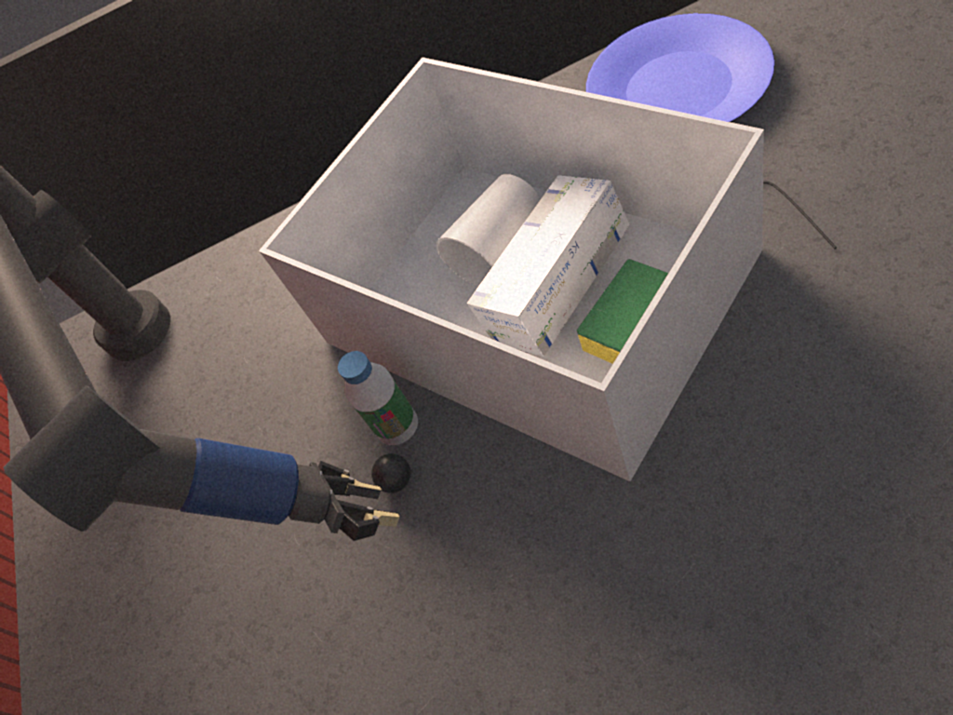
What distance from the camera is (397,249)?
1037mm

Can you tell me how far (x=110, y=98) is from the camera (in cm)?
131.7

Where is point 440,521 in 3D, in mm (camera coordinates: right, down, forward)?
(-35, 161, 830)

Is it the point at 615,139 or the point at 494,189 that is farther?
the point at 494,189

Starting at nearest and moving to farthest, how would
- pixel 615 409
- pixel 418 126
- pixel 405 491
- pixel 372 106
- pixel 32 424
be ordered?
1. pixel 32 424
2. pixel 615 409
3. pixel 405 491
4. pixel 418 126
5. pixel 372 106

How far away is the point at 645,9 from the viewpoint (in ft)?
5.147

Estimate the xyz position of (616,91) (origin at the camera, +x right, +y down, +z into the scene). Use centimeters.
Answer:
(17.9, -34.1, 108.3)

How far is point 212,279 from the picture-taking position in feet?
3.637

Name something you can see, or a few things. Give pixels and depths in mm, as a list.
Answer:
- ball (391,473): 832 mm
- bottle (377,398): 822 mm

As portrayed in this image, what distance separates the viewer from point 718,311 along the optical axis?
84.7cm

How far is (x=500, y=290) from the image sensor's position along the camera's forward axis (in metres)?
0.869

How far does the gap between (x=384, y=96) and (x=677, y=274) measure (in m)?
0.939

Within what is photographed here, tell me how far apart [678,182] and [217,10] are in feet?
2.629

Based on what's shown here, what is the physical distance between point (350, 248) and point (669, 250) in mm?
358

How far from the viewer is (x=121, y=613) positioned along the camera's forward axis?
2.859 feet

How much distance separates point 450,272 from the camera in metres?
0.999

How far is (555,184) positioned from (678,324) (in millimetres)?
259

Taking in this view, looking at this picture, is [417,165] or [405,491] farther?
[417,165]
